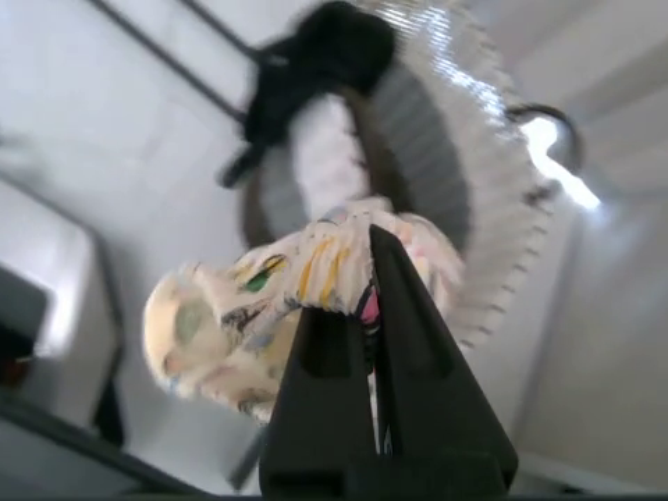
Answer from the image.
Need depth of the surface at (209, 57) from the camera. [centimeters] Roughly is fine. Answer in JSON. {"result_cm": 97}
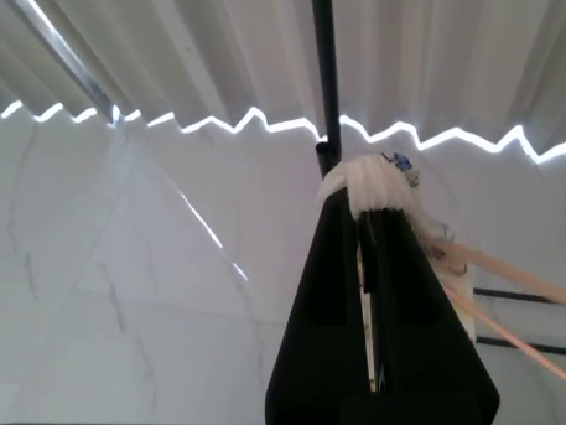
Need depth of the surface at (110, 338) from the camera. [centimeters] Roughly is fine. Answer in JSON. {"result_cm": 136}
